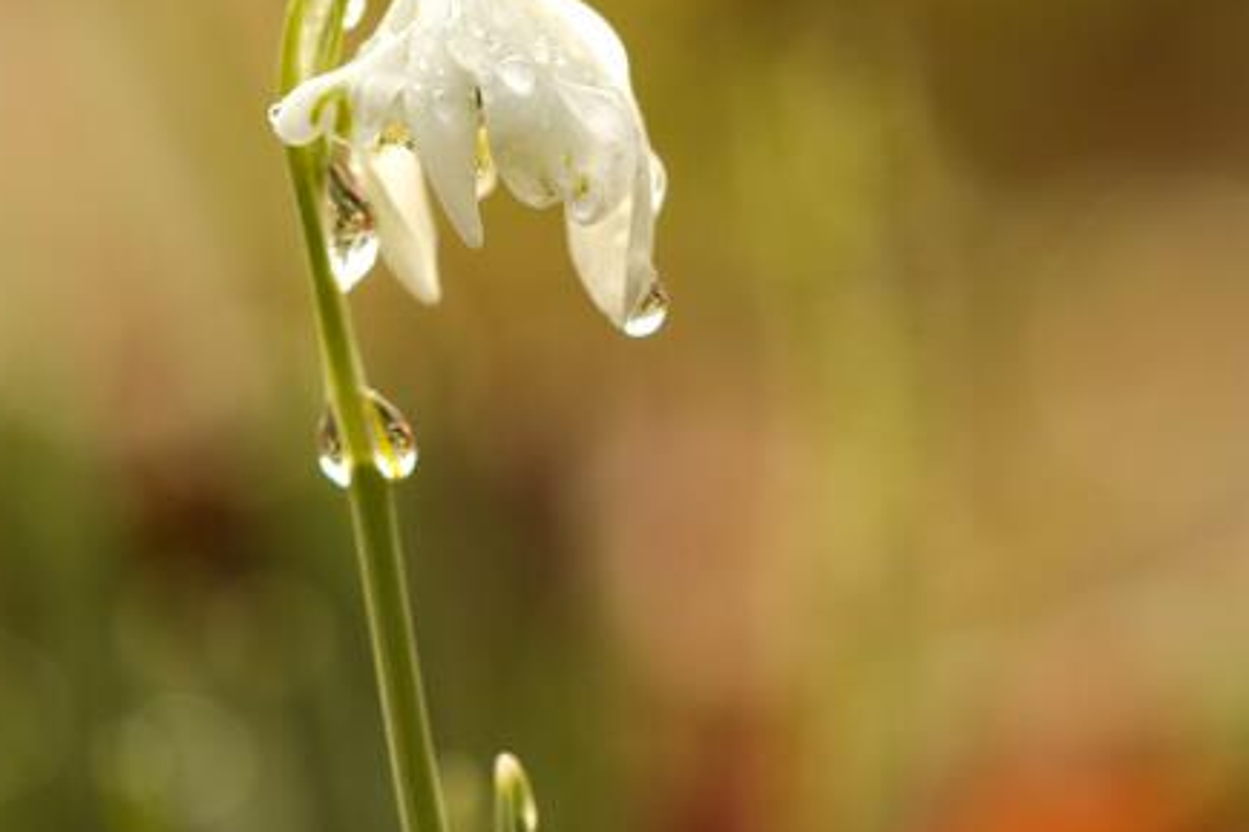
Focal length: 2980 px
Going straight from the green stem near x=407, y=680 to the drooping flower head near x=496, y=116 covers four centimetres.
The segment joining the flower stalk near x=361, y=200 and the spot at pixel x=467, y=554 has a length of ten centimetres.
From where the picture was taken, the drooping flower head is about twenty centimetres away.
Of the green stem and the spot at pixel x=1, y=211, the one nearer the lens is the green stem.
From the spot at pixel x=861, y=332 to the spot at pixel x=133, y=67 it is eight centimetres.
